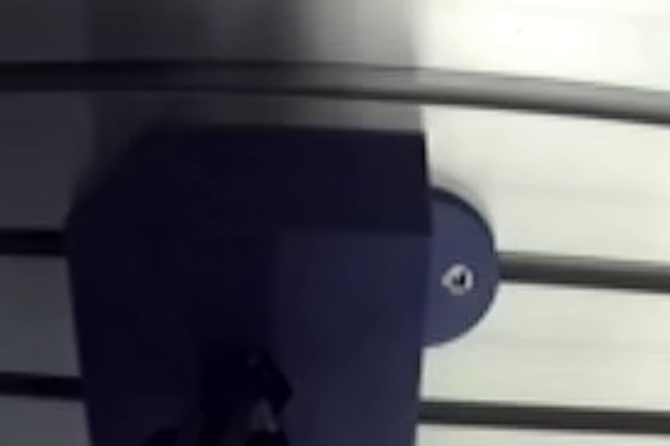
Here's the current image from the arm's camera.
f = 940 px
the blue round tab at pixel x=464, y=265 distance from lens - 9.8 in
